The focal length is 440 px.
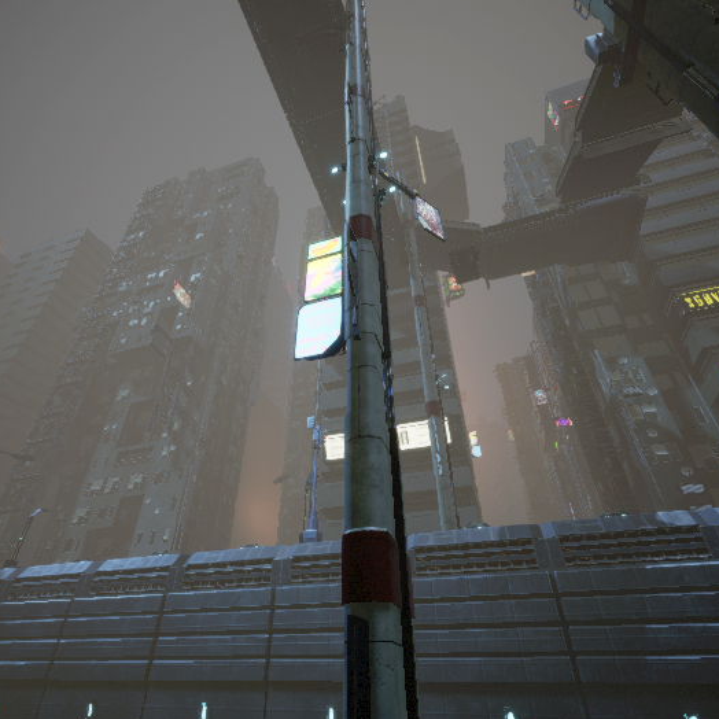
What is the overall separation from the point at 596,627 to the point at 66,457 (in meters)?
54.4

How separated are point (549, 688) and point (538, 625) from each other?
6.35ft

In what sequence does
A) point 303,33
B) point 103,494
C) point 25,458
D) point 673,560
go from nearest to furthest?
point 673,560 → point 303,33 → point 25,458 → point 103,494

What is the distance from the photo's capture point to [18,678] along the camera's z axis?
20697 mm

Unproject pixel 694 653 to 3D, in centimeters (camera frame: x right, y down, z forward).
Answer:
(1120, 988, 1498)

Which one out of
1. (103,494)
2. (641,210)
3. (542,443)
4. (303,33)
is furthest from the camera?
(542,443)

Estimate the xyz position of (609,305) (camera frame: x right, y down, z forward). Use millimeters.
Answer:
(20285, -4376, 36986)

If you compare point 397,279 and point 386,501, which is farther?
point 397,279

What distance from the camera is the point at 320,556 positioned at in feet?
67.6

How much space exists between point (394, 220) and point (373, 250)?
94.3 ft

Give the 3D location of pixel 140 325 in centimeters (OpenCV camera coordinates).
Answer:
(-2837, -433, 5552)

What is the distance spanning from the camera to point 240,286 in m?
63.1

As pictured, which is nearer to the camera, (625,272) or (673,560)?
(673,560)

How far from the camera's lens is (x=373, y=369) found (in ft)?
31.5

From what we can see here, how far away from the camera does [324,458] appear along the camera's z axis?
35934mm

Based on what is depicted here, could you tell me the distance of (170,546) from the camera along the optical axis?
38.7 metres

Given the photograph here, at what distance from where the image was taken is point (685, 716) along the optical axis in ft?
46.4

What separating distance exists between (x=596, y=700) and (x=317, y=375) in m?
36.4

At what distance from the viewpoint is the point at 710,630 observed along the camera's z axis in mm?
15081

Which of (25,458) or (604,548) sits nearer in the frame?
(604,548)

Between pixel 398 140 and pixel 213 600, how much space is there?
203ft

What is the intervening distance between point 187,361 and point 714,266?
4921cm

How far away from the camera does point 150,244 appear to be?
73.6 meters
